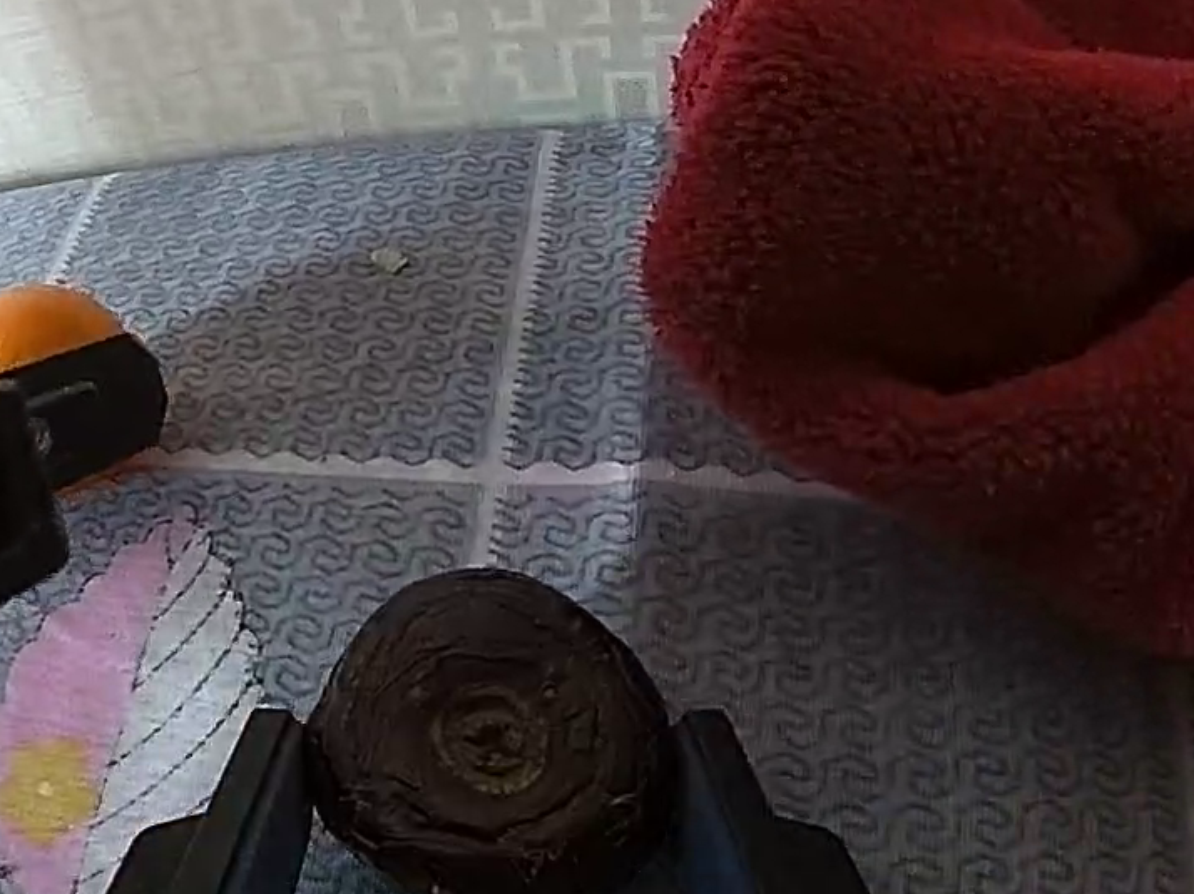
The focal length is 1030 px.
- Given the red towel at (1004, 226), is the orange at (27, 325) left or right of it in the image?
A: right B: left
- B: left
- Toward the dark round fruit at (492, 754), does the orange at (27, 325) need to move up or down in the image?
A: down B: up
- A: down
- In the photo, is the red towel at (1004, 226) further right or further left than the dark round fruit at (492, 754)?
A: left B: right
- B: right
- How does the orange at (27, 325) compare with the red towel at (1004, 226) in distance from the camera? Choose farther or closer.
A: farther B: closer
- A: farther
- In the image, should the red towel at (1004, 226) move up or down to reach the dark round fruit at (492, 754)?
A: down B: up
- A: down
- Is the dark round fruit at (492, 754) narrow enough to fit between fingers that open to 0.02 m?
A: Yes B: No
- B: No
